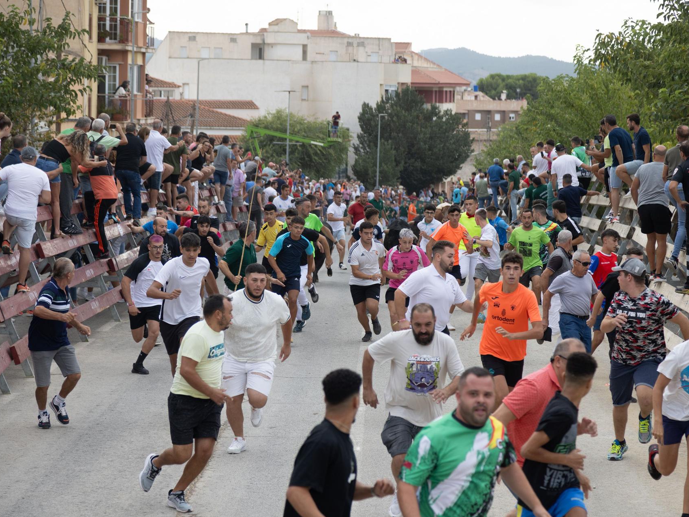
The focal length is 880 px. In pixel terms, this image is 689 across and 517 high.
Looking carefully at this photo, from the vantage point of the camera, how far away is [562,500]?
216 inches

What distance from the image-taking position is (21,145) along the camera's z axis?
12775mm

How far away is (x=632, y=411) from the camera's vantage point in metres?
10.8

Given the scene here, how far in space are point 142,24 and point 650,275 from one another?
1540 inches

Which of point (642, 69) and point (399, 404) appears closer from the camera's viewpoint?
point (399, 404)

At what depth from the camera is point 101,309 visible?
48.5ft

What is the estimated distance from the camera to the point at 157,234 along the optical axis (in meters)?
12.4

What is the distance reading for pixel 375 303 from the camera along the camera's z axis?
550 inches

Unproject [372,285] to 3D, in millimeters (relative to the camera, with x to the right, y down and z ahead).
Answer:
(442, 426, 13831)

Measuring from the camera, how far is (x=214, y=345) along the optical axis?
24.6 ft

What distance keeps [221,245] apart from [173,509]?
25.6ft

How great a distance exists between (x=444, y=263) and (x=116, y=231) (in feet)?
28.2

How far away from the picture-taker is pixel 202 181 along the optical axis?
21221mm

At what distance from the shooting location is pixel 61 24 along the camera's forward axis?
60.9ft

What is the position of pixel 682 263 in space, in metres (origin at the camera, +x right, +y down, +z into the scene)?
(5.20, 0.07, 13.48)

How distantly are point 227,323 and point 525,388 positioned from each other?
2716mm

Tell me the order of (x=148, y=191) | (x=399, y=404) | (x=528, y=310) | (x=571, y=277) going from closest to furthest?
(x=399, y=404) < (x=528, y=310) < (x=571, y=277) < (x=148, y=191)

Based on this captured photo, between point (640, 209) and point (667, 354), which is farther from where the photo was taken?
point (640, 209)

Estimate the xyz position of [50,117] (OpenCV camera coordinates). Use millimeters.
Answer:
(-7241, -3464, 21885)

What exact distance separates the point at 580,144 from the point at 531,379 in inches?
626

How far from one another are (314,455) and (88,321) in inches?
462

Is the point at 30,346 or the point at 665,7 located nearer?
the point at 30,346

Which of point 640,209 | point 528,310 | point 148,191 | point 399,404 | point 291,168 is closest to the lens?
point 399,404
